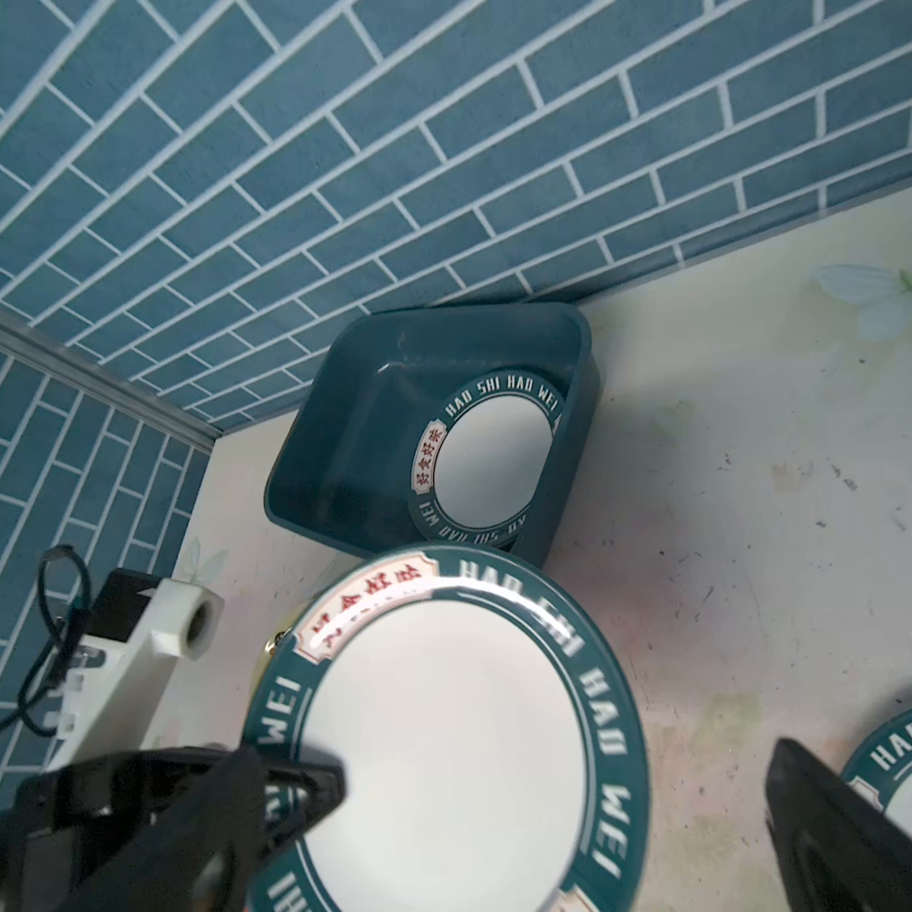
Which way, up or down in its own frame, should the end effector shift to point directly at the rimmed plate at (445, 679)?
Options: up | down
down
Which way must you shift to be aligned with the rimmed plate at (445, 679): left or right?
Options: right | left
left
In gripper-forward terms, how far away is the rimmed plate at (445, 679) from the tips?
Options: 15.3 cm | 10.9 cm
10.9 cm
